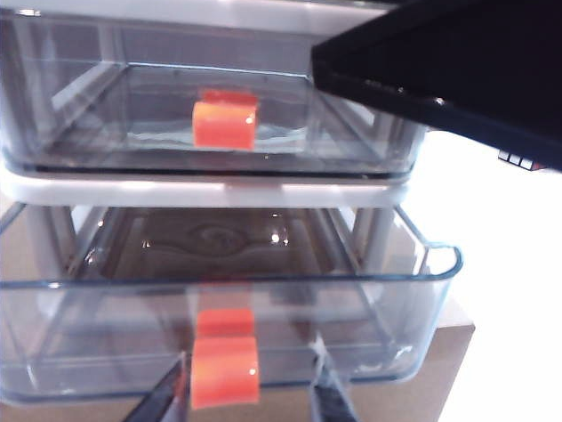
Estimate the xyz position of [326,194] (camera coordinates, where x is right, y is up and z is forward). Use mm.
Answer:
(14, 5, 120)

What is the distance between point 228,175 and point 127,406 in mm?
95

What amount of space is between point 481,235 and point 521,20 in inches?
15.58

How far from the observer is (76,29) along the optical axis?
95mm

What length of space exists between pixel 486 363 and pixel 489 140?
237mm

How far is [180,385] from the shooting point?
3.43 inches

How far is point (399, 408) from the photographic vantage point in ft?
0.557

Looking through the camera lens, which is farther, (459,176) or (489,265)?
(459,176)

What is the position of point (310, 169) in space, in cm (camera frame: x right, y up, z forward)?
(0.9, 1.2, 11.9)

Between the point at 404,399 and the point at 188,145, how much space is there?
0.447 feet

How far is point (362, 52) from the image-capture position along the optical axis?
0.095 metres

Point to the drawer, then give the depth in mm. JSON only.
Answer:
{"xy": [203, 158], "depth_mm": 108}

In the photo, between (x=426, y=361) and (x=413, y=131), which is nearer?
(x=413, y=131)

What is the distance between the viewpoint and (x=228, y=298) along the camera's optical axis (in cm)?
11.5

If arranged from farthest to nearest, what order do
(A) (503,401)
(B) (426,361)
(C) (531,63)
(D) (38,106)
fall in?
(A) (503,401) > (B) (426,361) > (D) (38,106) > (C) (531,63)

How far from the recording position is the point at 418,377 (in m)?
0.162

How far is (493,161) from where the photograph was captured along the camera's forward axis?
66.5cm

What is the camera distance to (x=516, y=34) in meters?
0.076
